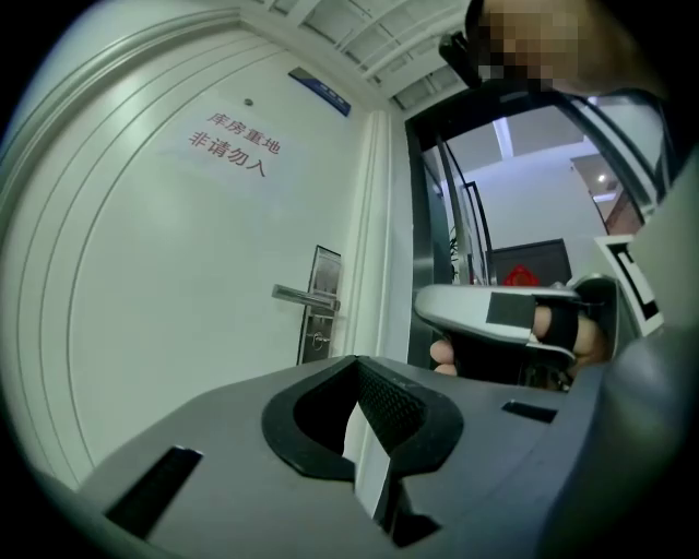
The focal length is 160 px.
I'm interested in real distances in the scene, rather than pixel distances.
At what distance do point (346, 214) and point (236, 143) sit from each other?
31.1 centimetres

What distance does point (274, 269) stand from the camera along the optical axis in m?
0.290

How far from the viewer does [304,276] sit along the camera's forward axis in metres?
0.331

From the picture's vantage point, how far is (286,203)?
1.033ft

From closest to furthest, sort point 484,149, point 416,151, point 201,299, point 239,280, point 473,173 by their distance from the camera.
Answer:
1. point 201,299
2. point 239,280
3. point 416,151
4. point 484,149
5. point 473,173

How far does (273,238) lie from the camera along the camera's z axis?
0.292m

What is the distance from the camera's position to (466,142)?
2586 mm

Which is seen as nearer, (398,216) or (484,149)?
(398,216)

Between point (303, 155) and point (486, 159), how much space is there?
14.870ft

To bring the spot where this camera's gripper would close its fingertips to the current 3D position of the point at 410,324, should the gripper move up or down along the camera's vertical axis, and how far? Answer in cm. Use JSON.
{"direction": "down", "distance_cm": 10.4}

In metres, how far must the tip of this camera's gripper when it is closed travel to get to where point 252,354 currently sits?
0.235

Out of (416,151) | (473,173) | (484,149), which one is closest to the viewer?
(416,151)

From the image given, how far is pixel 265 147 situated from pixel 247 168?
78 millimetres

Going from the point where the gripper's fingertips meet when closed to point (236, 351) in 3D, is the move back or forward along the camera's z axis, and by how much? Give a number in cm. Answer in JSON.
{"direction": "forward", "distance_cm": 11.6}

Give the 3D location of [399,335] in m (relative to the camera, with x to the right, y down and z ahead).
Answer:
(0.144, 0.177, 0.480)

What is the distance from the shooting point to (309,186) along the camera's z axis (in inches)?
14.07

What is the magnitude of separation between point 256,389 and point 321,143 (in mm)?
551

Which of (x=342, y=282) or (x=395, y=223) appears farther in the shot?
(x=395, y=223)

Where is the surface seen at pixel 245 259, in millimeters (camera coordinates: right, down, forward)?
(-184, -33, 254)

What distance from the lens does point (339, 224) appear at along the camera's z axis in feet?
1.341

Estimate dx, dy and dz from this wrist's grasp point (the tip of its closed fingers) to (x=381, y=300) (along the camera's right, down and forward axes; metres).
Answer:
(0.066, 0.004, 0.298)

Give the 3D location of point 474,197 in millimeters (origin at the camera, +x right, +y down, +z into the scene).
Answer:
(1092, -726, 1185)

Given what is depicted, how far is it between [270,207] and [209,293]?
19.1cm

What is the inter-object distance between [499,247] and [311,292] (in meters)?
3.446

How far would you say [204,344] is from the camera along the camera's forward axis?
19.4cm

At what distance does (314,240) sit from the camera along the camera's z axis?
0.355 metres

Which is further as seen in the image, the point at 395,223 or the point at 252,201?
the point at 395,223
